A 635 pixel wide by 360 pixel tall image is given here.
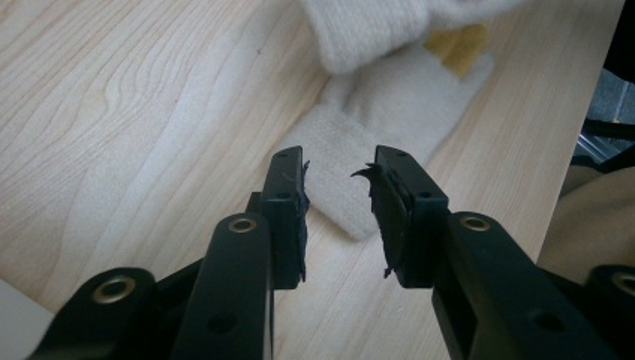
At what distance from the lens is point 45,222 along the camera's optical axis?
159 millimetres

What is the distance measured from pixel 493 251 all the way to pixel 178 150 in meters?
0.17

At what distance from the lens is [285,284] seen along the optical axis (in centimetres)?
8.6

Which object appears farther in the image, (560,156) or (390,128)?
(560,156)

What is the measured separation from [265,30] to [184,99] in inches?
2.88

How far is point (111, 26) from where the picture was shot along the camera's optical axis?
19.4 cm

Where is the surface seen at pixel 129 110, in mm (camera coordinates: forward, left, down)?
(183, 107, -40)

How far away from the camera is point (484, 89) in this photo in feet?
0.83

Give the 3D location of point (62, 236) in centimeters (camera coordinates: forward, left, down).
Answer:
(15.9, 12.6, 2.8)

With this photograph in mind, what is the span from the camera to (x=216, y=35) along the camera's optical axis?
0.21 metres

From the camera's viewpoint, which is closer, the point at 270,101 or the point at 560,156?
the point at 270,101

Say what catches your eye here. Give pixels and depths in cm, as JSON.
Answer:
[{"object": "cuff", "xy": [337, 141], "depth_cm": 19.1}]

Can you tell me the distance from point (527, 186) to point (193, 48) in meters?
0.25

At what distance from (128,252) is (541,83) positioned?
1.059 ft

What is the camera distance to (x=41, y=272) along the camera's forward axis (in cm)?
15.4

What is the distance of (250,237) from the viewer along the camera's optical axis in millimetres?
71

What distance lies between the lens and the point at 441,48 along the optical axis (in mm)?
230

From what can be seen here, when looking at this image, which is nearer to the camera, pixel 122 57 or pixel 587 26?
pixel 122 57
